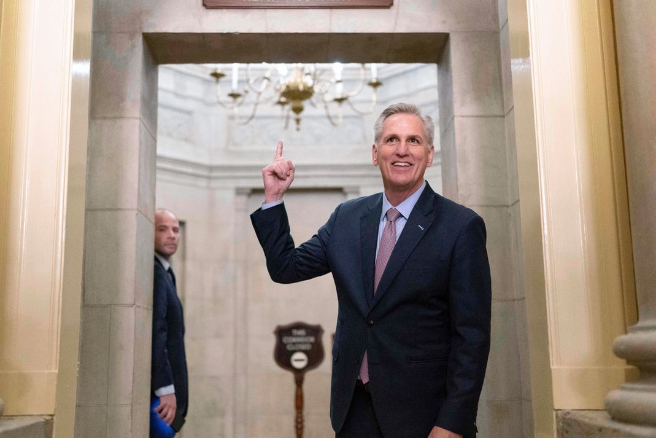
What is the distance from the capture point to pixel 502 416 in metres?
3.72

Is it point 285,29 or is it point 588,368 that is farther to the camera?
point 285,29

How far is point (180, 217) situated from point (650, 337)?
7132 mm

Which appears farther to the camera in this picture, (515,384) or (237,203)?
(237,203)

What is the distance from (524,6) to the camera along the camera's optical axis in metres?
2.76

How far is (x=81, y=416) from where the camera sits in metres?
3.69

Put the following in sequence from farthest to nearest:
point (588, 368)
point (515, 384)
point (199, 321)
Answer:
1. point (199, 321)
2. point (515, 384)
3. point (588, 368)

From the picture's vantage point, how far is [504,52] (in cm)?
384

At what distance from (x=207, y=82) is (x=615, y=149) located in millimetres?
7194

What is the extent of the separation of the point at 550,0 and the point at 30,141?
1845 mm

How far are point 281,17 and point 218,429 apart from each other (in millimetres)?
5776

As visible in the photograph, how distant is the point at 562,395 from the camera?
2474 millimetres

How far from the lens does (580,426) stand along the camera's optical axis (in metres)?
2.31

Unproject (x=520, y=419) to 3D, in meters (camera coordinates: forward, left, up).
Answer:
(3.72, -0.91, -0.95)

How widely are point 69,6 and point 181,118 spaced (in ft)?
20.8

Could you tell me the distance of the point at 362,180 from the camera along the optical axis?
9.15m

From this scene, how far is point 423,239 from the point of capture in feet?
7.86

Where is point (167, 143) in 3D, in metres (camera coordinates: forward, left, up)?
(8.70, 1.79, 0.85)

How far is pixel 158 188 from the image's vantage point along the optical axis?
8.45m

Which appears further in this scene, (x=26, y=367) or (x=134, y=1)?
(x=134, y=1)

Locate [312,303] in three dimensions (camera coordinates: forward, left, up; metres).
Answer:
(9.10, 0.19, -0.98)

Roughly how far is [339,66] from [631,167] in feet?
15.1

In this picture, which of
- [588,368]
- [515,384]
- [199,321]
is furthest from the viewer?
[199,321]
